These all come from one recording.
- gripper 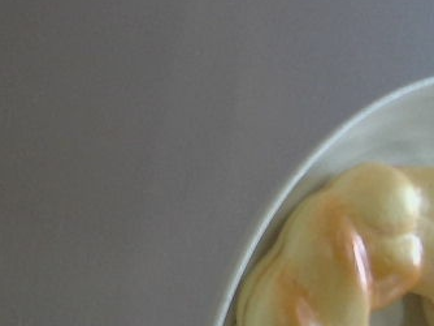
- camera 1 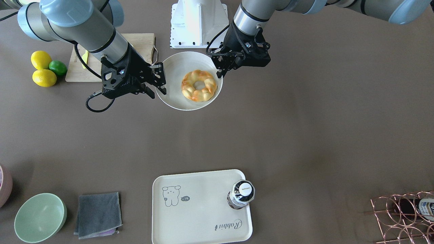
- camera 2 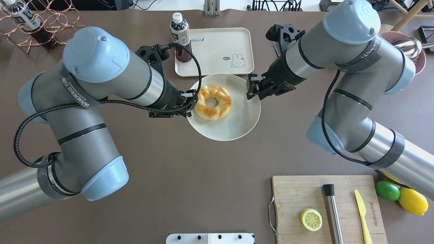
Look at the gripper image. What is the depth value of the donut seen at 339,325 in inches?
Around 6.8 inches.
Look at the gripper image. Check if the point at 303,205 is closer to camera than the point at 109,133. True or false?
True.
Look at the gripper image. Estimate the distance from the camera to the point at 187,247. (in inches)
Around 15.4 inches.
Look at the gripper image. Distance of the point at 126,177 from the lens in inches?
Around 14.7 inches.
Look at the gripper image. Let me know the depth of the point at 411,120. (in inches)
Around 8.3 inches.
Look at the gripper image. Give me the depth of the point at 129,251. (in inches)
Around 14.7 inches.
